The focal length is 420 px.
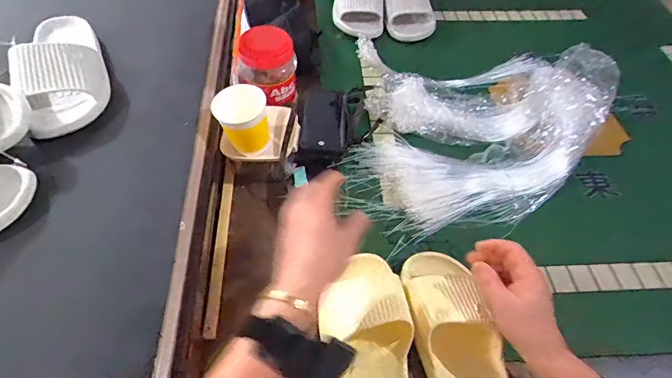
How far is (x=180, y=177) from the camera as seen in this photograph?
537 millimetres

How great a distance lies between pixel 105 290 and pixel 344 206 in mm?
334

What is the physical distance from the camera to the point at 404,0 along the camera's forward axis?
0.911 m

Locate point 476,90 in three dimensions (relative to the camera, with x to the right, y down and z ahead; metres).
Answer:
(0.279, -0.196, 0.836)

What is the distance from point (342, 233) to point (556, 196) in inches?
18.08

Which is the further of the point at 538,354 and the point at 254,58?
the point at 254,58

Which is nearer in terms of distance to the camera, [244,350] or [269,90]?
[244,350]

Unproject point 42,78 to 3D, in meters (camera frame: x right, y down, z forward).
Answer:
(-0.388, -0.146, 0.556)

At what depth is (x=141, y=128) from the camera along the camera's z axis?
0.560 meters

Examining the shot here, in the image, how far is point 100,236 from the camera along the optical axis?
0.513 meters

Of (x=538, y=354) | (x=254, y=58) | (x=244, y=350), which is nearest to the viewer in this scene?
(x=244, y=350)

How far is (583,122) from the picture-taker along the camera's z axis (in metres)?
0.693

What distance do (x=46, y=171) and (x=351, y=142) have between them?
422 millimetres

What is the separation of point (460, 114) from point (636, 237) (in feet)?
1.202

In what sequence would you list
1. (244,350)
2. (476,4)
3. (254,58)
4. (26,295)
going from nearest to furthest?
(244,350)
(26,295)
(254,58)
(476,4)

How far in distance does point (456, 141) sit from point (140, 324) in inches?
21.84

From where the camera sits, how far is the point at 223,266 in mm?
566

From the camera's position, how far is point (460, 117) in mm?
736

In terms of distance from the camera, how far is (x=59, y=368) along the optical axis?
0.471m

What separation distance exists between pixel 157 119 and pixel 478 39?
787 mm

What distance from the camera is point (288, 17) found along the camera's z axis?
81.8cm

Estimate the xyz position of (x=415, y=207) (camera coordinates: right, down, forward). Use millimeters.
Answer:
(119, 28, 629)
